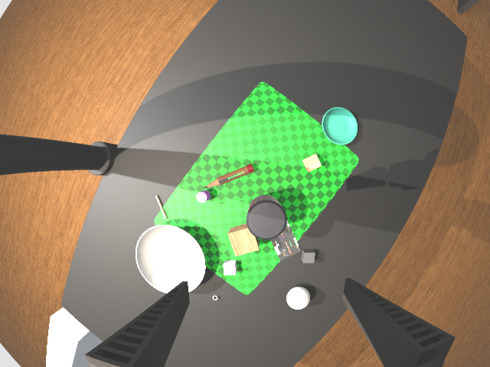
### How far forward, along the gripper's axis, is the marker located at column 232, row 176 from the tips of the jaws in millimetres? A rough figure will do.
~364mm

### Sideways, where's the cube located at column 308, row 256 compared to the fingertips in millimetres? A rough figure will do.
121mm right

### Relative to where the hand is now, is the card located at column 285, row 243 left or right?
Right

